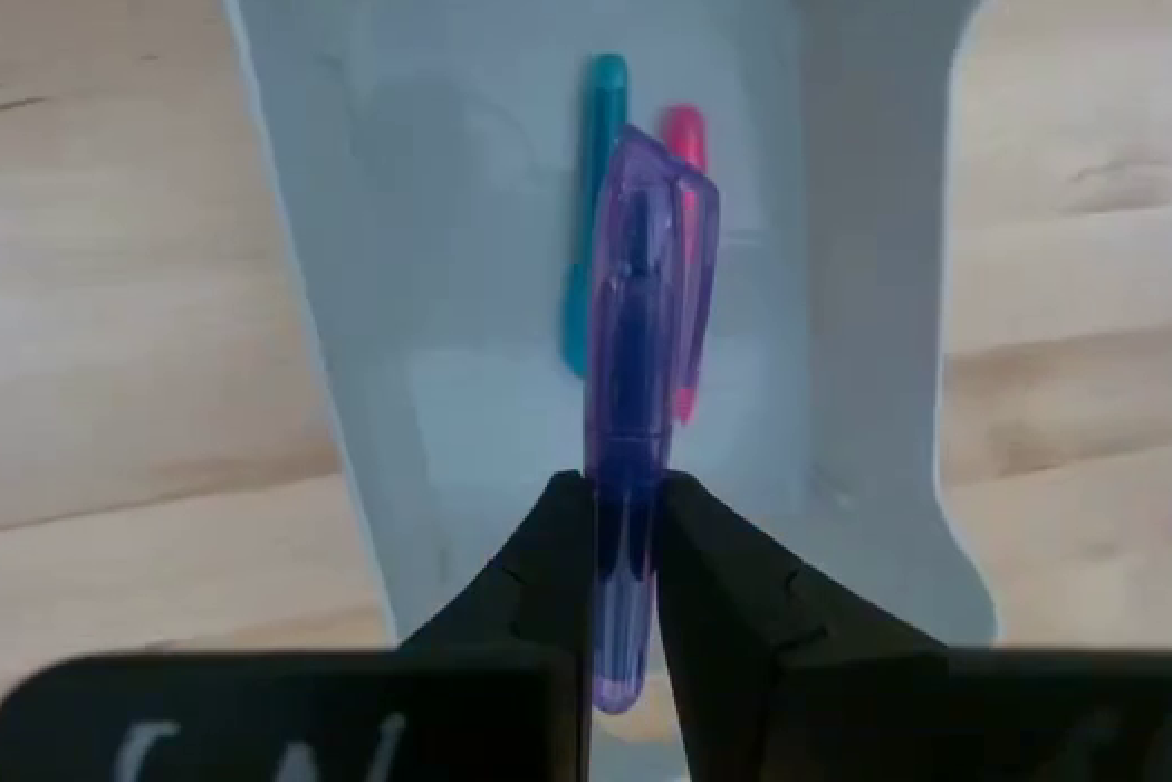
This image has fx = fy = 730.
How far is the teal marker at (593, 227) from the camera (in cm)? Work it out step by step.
Physical size: about 8.6 cm
Opposite edges: (578, 376), (611, 54)
Size in pixels = sqrt((611 - 578)^2 + (376 - 54)^2) = 324 px
Distance = focal length * physical size / size in pixels = 730 * 8.6 / 324 = 19.4 cm
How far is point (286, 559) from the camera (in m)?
0.216
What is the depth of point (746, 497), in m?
0.238
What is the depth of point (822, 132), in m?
0.201
